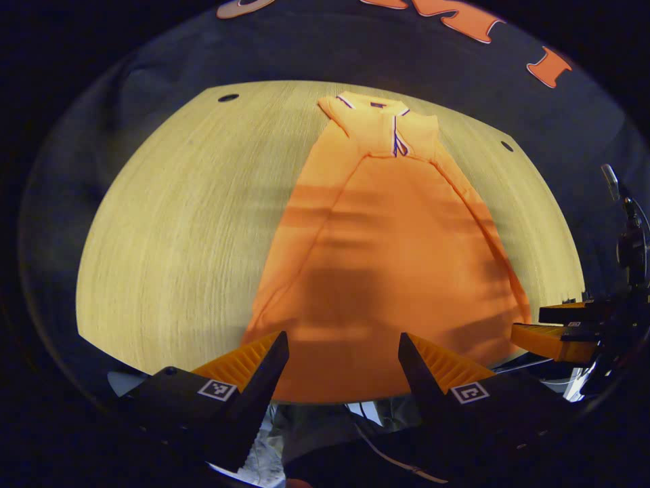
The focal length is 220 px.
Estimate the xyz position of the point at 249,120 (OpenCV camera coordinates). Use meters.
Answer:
(-0.162, -0.283, 0.357)

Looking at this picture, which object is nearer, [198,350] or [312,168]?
[198,350]

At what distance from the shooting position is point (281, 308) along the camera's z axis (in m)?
0.206

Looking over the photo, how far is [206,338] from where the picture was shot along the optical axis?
185 mm

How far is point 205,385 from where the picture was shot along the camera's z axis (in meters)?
0.065

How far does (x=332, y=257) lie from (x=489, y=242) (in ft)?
0.795

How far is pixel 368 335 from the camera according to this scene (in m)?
0.198

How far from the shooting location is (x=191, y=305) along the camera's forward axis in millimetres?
198

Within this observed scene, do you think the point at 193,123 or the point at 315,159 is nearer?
the point at 315,159

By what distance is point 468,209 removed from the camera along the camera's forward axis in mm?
287

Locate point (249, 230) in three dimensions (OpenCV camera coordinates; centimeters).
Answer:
(-9.0, -1.8, 24.5)

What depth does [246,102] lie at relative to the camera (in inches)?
15.97

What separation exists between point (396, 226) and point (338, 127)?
0.827 ft

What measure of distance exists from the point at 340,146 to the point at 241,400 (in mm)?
371

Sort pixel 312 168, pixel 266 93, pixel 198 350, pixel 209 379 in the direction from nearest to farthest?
1. pixel 209 379
2. pixel 198 350
3. pixel 312 168
4. pixel 266 93

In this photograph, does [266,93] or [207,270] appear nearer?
[207,270]

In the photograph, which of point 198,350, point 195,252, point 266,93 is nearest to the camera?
point 198,350

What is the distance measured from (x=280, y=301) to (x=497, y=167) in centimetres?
56.5

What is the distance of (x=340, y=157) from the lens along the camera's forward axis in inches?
12.21

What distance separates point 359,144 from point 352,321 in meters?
0.311

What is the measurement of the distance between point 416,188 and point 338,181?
120 mm

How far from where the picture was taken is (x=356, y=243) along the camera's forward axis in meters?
0.245

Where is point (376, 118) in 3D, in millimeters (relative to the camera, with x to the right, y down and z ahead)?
(101, -307, 384)
